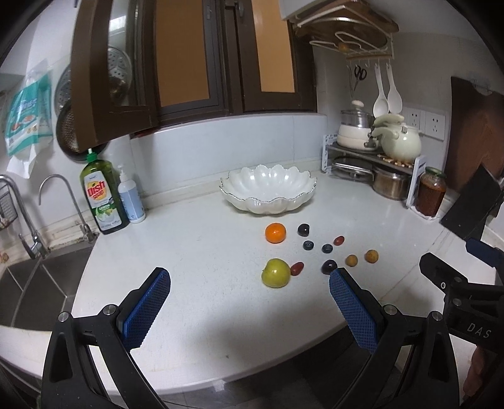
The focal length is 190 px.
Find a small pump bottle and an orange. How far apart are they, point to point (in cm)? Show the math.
Small pump bottle: pixel (131, 198), depth: about 48.9 cm
Orange: pixel (276, 233), depth: about 39.8 cm
Gap in the image plane: about 40.9 cm
Depth gap = 48.9 - 39.8 = 9.1 cm
Straight-line distance = sqrt(gap in the image plane^2 + depth gap^2) = sqrt(40.9^2 + 9.1^2) = 41.9 cm
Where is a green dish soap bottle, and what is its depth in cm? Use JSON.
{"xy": [102, 197], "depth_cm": 43.6}
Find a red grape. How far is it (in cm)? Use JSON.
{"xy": [297, 268], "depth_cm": 32.5}
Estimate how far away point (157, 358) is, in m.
0.194
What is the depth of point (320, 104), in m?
0.730
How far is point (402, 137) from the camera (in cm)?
43.4
